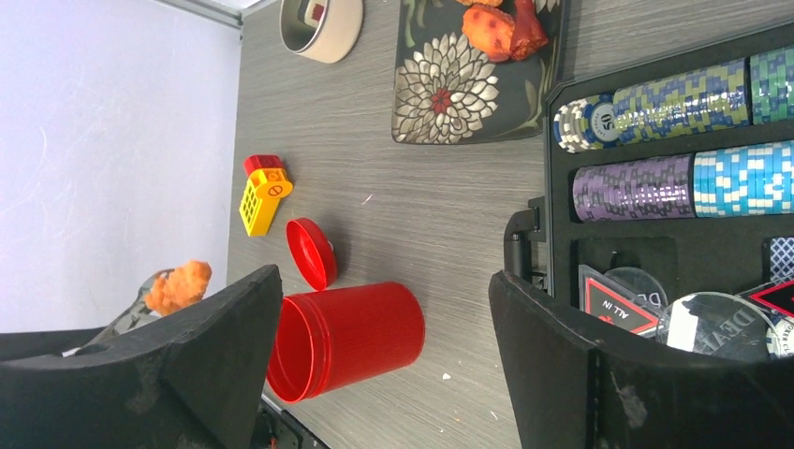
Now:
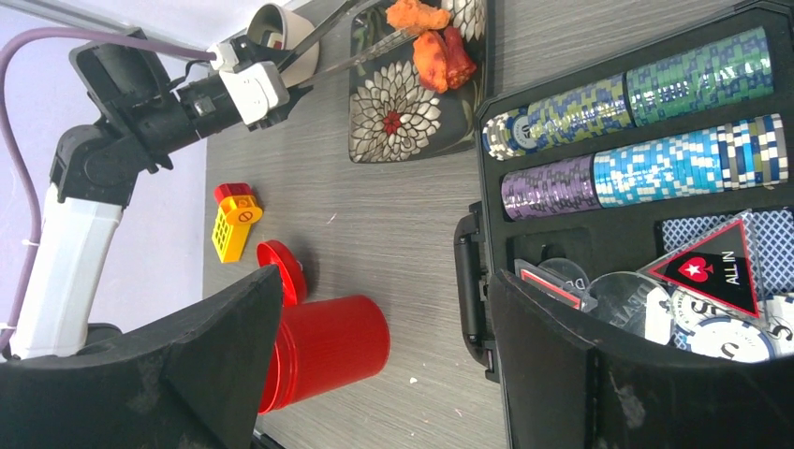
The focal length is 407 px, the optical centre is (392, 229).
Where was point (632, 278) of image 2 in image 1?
[727, 301]
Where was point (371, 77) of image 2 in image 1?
[420, 49]
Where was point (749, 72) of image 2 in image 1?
out of view
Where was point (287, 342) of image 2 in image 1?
[321, 332]
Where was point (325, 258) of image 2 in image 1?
[357, 240]
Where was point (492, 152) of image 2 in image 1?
[563, 143]
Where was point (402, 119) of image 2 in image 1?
[453, 97]
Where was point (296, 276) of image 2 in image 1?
[326, 256]
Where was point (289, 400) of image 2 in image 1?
[322, 389]
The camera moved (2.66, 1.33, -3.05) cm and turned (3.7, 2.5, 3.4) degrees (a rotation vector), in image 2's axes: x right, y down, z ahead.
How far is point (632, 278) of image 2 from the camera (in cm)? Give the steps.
In image 1: (727, 301)
Lens distortion: small
Corrected for the turn = (727, 301) rotated by (-3.7, -2.5, -3.4) degrees = (706, 306)
Disparity in x = 706 - 632 = 74 px
Pixels from centre = 706 - 392 = 314 px
Depth = (focal length × move right - pixels from centre × move ahead) / disparity = (407 × 2.66 - 314 × (-3.05)) / 74 = (1082.62 - (-957.7)) / 74 = 2040.32 / 74 = 27.6 cm
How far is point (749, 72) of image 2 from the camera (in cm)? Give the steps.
In image 1: out of view, so can't triangulate
Depth ≈ 22.5 cm
